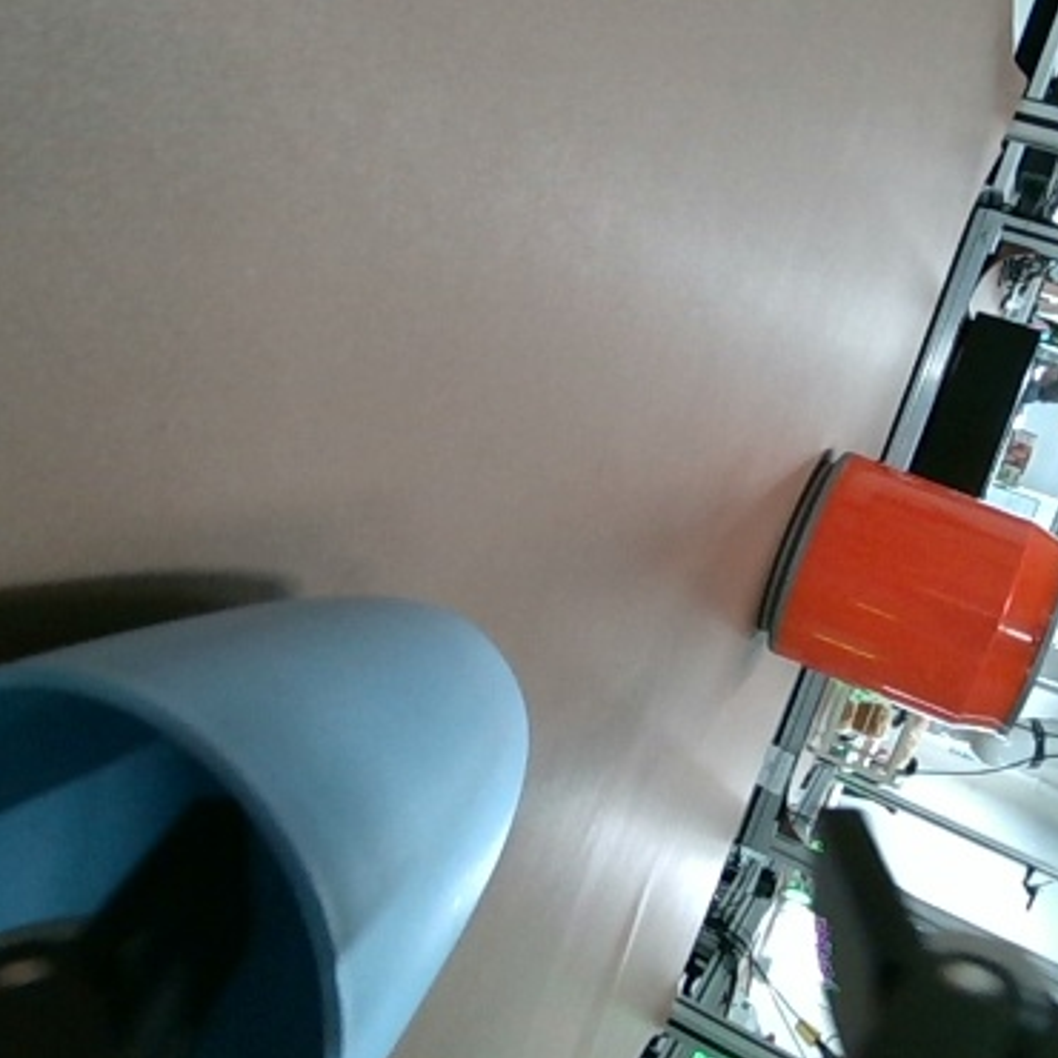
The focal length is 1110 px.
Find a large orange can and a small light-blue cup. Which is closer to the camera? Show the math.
Large orange can: pixel (913, 593), depth ≈ 82.3 cm
Small light-blue cup: pixel (358, 722), depth ≈ 15.6 cm
Comparison: 15.6 < 82.3
Closer: small light-blue cup
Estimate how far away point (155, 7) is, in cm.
14.9
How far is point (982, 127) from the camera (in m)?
1.088
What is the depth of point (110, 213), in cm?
15.3
